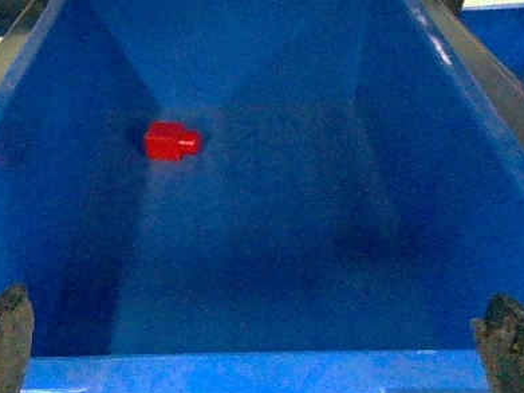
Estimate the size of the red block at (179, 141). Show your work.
Actual span ~ 6.4 cm
Edges: (144, 141), (201, 141)
Span in pixels = 201 - 144 = 57 px
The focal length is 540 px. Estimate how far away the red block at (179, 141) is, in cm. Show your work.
Distance = focal length * actual span / span in pixels = 540 * 6.4 / 57 = 60.6 cm
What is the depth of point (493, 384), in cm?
9.4
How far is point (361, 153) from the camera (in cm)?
58.8
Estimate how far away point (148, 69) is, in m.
0.650
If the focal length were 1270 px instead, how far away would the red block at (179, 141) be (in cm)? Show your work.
Distance = focal length * actual span / span in pixels = 1270 * 6.4 / 57 = 142.6 cm
